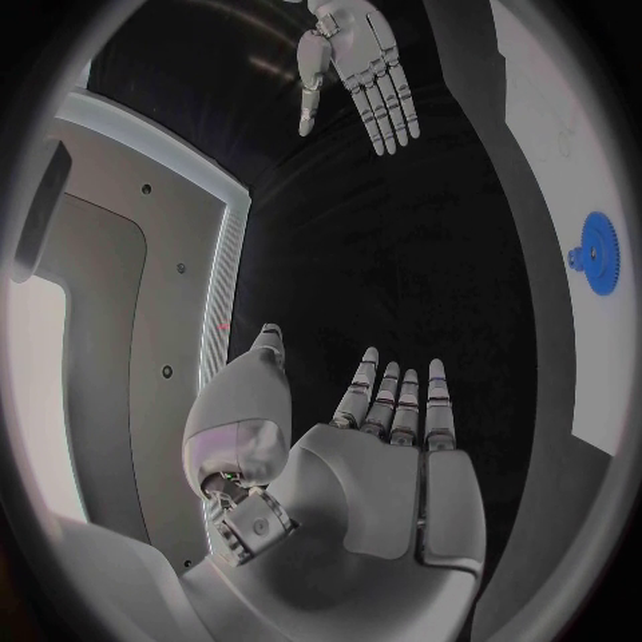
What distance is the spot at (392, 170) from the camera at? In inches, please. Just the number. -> 23.4
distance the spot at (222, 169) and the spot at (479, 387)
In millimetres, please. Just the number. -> 1773
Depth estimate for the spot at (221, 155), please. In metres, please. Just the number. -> 0.991
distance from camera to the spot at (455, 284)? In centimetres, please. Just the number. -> 45.2
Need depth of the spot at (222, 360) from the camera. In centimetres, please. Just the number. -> 130.7
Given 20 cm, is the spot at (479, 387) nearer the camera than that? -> no
